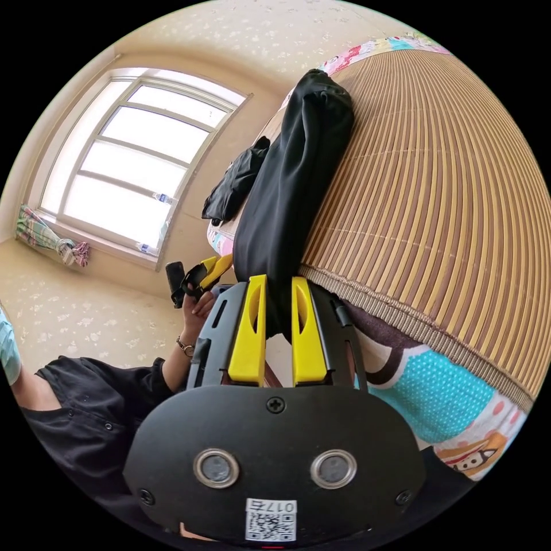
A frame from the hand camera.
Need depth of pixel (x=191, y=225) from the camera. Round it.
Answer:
About 48 inches.
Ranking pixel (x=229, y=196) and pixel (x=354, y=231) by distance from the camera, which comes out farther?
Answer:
Pixel (x=229, y=196).
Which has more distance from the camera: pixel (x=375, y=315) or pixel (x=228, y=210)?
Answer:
Pixel (x=228, y=210).
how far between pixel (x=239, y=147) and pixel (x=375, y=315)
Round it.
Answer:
About 63 inches.
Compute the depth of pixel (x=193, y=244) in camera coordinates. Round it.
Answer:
About 51 inches.
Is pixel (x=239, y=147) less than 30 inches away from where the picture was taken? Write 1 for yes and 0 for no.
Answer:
0
